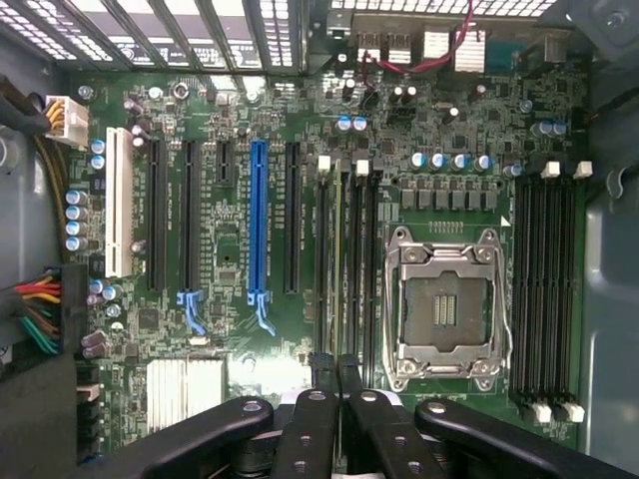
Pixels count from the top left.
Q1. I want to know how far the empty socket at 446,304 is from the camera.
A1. Looks like 24.3 cm.

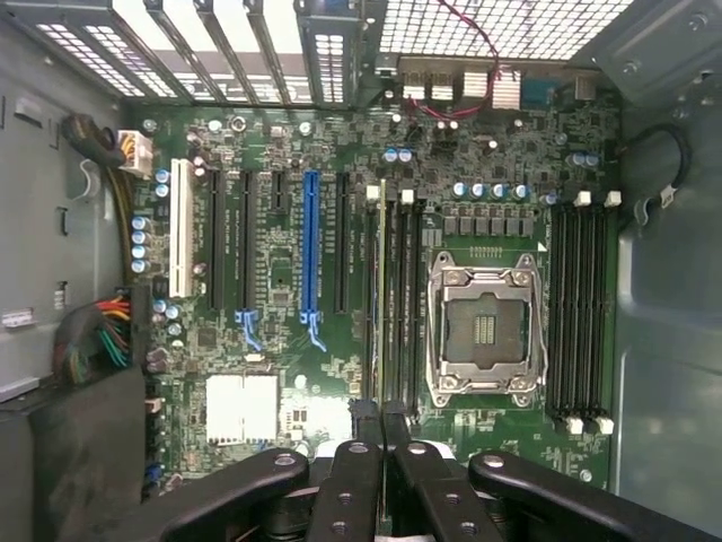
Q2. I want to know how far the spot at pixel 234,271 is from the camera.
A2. Looks like 28.9 cm.

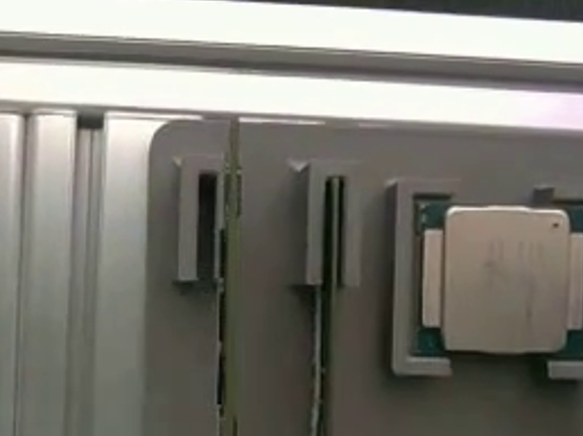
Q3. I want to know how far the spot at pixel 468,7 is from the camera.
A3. Looks like 121.7 cm.

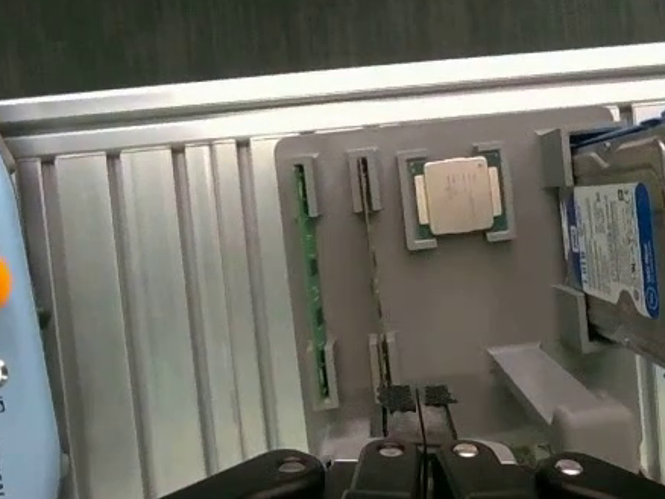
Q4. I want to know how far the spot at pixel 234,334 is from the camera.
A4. Looks like 37.8 cm.

